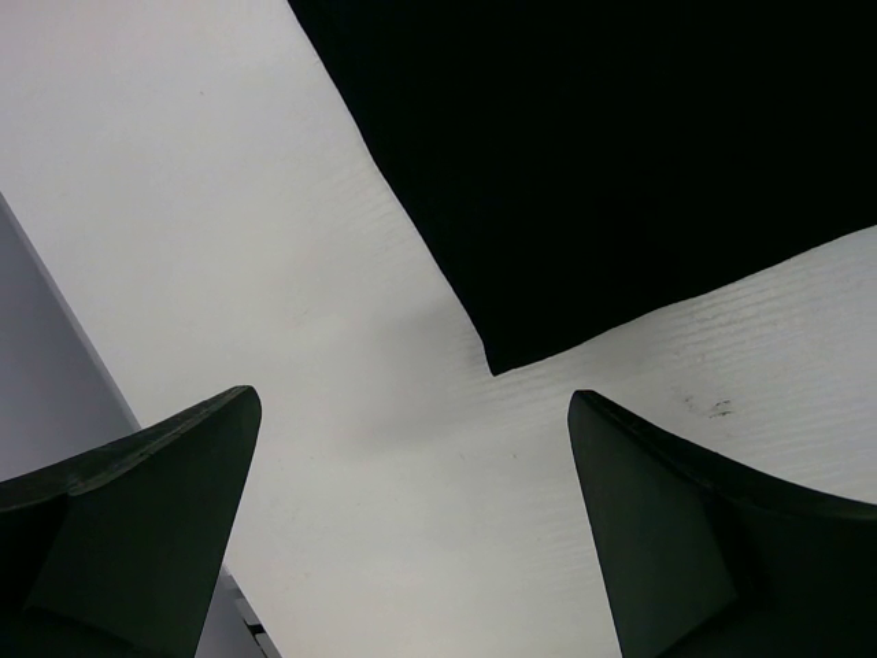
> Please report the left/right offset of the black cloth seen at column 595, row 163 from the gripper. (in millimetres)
62 mm to the right
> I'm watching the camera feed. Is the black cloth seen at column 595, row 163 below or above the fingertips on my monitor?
above
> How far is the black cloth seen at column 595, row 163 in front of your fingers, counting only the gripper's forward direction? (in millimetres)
83 mm
